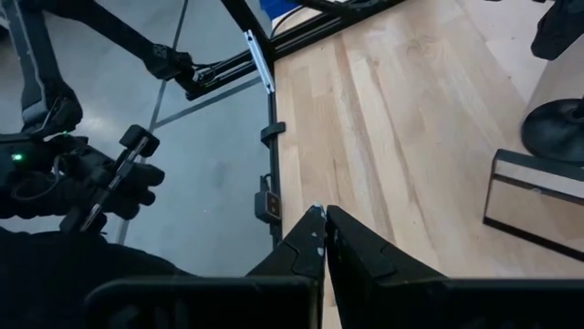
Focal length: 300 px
point (453,34)/point (337,259) closer to camera: point (337,259)
measured depth of point (287,99): 68.9 centimeters
sensor-to-point (332,118) distance: 59.7 centimeters
point (222,182) depth: 197.1 centimeters
distance from camera to point (352,39): 68.3 centimeters
point (198,44) depth (from camera): 303.0 centimeters
est. distance point (337,259) to point (453,34): 62.4 centimeters
